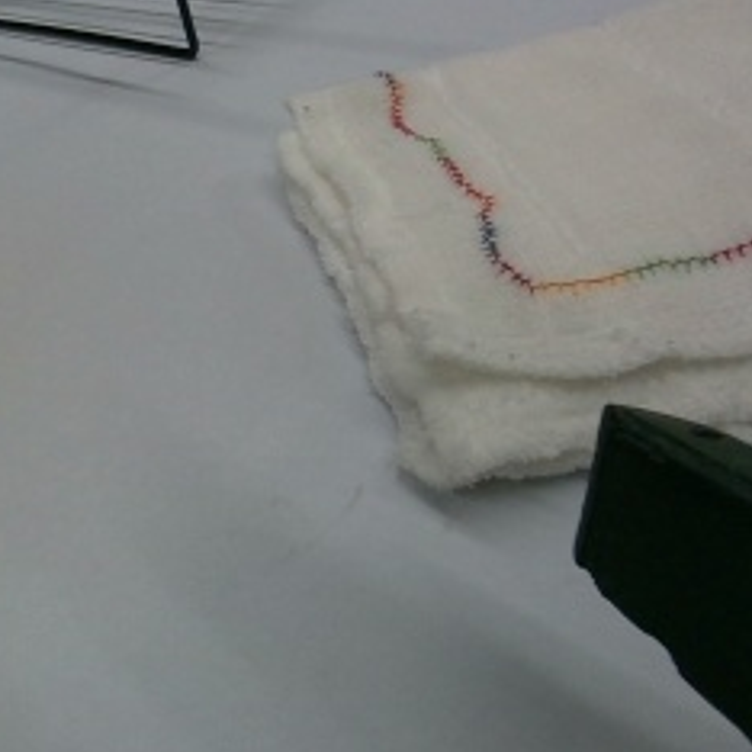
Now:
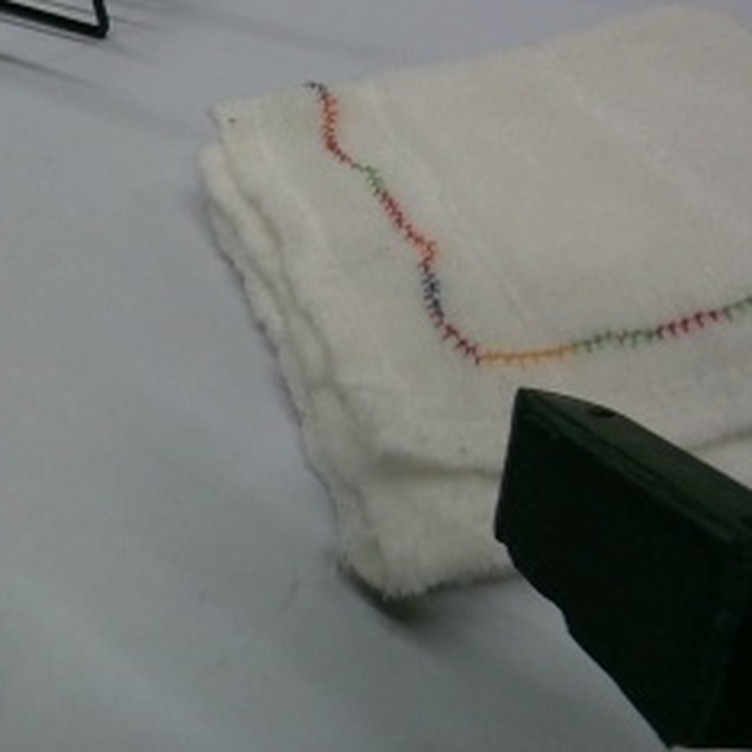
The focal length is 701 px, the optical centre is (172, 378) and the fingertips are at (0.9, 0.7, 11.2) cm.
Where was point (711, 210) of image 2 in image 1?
out of view
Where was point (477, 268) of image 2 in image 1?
[533, 214]
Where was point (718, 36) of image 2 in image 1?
out of view
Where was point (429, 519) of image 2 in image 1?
[479, 415]
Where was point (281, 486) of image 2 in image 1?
[346, 412]
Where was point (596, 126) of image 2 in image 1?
[655, 87]
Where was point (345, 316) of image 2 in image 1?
[406, 259]
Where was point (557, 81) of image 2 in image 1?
[617, 52]
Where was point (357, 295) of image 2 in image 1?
[418, 243]
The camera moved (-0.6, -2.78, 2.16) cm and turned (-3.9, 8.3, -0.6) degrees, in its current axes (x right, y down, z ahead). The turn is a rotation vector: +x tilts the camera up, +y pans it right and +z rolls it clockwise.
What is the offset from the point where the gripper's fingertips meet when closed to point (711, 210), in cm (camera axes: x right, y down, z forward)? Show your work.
Match in image 1: out of view, so can't triangulate
Estimated depth: about 17.0 cm
Right of the camera = (x - centre x) * depth / focal length = (711 - 172) * 17.0 / 701 = 13.1 cm
Down from the camera = (y - centre y) * depth / focal length = (210 - 378) * 17.0 / 701 = -4.1 cm
From the fingertips = (right, down, depth) - fingertips = (13.1, -4.1, 17.0) - (0.9, 0.7, 11.2) = (12.2, -4.8, 5.8) cm
If I closed now, would that point be between the fingertips? no
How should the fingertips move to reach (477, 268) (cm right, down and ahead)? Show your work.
Match in image 1: (533, 214)
Lens distortion: small
Without the rotation = (533, 214) rotated by (3.9, -8.3, 0.6) degrees = (419, 178)
Shift in y = 178 - 268 = -90 px
Pixels from centre = 178 - 378 = -200 px
Depth = (focal length * move down - pixels from centre * move ahead) / shift = (701 * (-2.78) - (-200) * 2.16) / (-90) = (-1948.78 - (-432)) / (-90) = -1516.78 / (-90) = 16.9 cm
Right of the camera = (x - centre x) * depth / focal length = (477 - 172) * 16.9 / 701 = 7.4 cm
Down from the camera = (y - centre y) * depth / focal length = (268 - 378) * 16.9 / 701 = -2.7 cm
From the fingertips = (right, down, depth) - fingertips = (7.4, -2.7, 16.9) - (0.9, 0.7, 11.2) = (6.5, -3.4, 5.7) cm
If I closed now, would that point be between the fingertips? no
